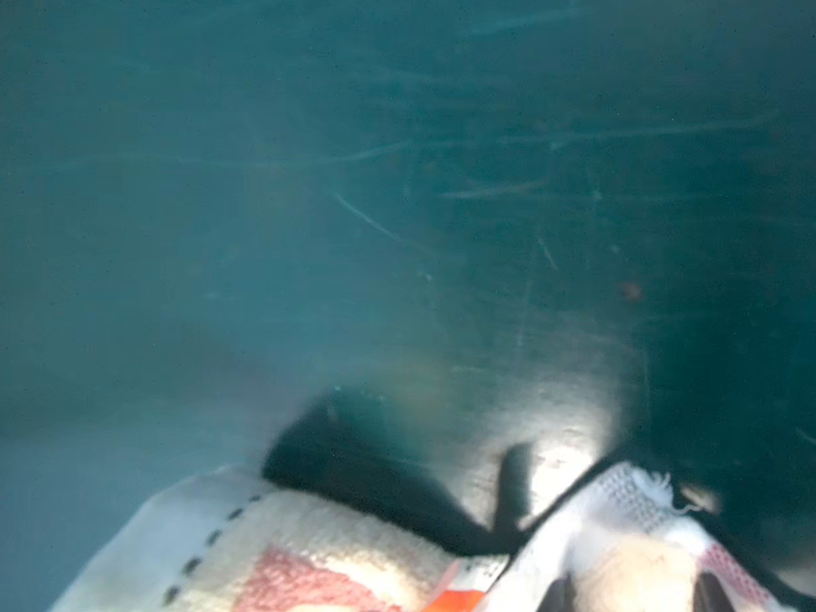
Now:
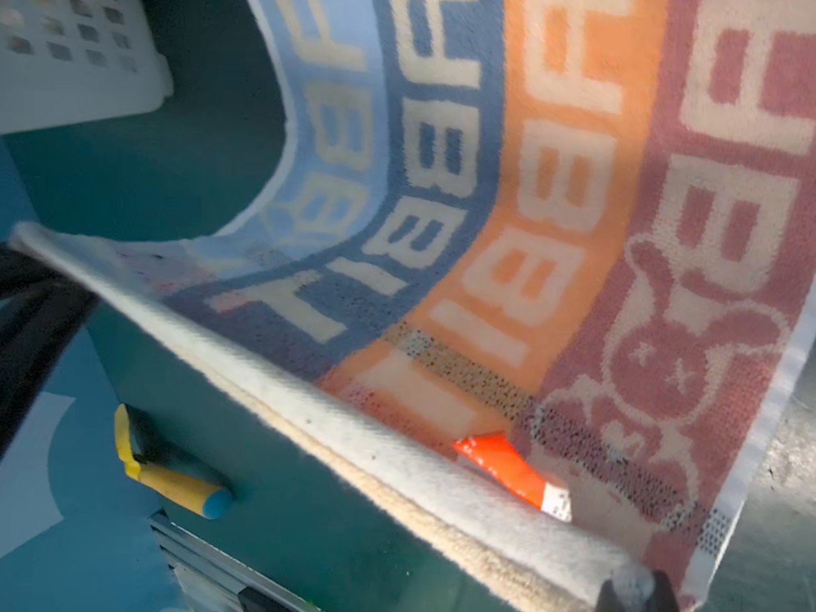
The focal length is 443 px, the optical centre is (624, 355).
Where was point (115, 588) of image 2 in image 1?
out of view
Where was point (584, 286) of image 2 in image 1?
out of view
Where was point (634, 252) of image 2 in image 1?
out of view
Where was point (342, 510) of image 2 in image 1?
out of view
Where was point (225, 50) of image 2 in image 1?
out of view
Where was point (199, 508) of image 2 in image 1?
out of view
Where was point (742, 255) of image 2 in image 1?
out of view
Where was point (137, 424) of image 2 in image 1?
out of view
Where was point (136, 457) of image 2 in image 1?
out of view
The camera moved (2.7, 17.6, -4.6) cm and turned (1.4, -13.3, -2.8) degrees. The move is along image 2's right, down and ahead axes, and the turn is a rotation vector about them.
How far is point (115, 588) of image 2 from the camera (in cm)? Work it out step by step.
In image 1: out of view, so can't triangulate
Estimated depth: about 55.1 cm
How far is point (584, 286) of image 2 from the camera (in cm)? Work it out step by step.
In image 1: out of view, so can't triangulate
Estimated depth: about 16.3 cm
